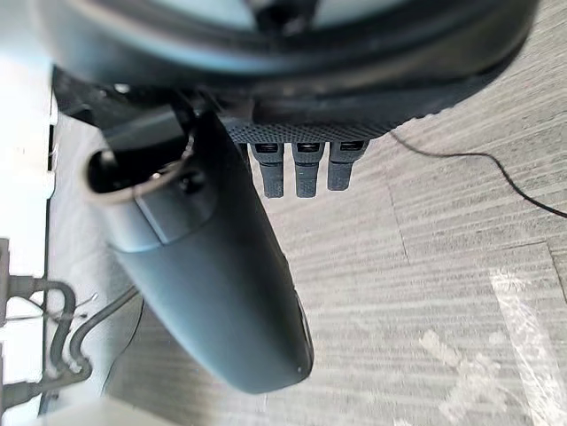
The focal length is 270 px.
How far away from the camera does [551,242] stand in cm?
47.7

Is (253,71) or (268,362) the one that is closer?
(253,71)

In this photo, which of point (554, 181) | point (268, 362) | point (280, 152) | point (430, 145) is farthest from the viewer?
point (430, 145)

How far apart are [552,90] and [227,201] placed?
73.0cm

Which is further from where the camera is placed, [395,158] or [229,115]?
[395,158]

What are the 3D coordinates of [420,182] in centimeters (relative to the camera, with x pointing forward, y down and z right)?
(62.8, -8.0, 31.5)

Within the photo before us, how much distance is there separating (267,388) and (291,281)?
0.030 meters

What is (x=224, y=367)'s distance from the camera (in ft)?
0.211

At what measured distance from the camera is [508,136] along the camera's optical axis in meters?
0.539

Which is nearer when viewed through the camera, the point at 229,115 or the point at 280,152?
the point at 229,115

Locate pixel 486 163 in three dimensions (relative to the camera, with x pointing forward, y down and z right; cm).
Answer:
(55.1, -10.9, 41.6)

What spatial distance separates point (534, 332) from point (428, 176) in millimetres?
359

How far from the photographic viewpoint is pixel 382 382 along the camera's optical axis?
0.648 metres

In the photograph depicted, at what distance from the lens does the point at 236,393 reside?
98.5 centimetres

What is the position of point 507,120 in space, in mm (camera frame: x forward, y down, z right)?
(543, -198, 453)

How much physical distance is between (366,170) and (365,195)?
6.8cm

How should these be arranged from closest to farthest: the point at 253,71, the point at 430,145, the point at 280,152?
1. the point at 253,71
2. the point at 280,152
3. the point at 430,145

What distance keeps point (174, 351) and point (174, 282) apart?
148.4cm

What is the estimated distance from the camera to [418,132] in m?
0.648

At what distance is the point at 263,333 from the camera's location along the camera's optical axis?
63mm

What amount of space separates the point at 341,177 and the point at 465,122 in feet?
1.928

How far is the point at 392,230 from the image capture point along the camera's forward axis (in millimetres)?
660

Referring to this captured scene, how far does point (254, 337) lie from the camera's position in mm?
62
